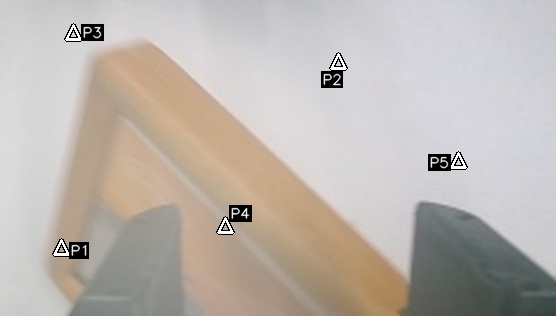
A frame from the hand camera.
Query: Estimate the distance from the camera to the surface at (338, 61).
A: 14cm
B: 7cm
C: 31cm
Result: C: 31cm
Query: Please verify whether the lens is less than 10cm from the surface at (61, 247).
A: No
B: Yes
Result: A: No
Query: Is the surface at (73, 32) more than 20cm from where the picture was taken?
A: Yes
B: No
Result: A: Yes
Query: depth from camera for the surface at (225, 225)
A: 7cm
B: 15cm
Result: B: 15cm
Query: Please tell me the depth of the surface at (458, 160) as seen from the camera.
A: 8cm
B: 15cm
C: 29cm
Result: C: 29cm
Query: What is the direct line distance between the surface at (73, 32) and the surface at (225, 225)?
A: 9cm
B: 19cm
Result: B: 19cm
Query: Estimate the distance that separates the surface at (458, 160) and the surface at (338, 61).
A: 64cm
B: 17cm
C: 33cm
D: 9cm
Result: D: 9cm
